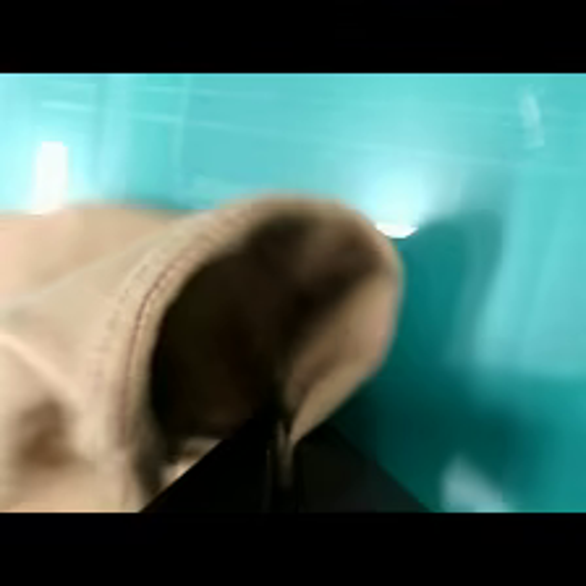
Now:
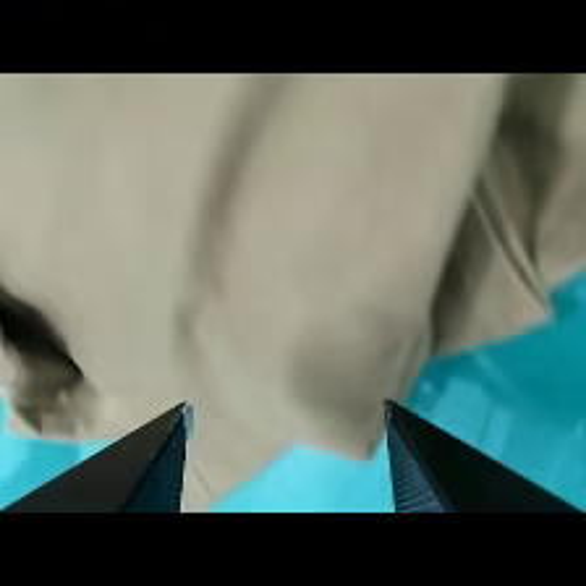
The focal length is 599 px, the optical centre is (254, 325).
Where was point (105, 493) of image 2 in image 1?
on the gripper
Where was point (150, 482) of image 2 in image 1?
on the gripper
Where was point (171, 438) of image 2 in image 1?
on the gripper
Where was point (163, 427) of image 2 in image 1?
on the gripper
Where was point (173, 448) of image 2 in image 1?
on the gripper
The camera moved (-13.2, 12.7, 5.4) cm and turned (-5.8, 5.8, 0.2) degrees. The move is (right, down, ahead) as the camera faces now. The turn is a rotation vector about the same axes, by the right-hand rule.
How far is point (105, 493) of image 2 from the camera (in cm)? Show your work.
Same point in image 1: it moves with the camera, so can't triangulate
Depth by eye ~ 11.2 cm
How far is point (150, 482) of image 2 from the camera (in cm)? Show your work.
Same point in image 1: it moves with the camera, so can't triangulate
Depth by eye ~ 13.2 cm
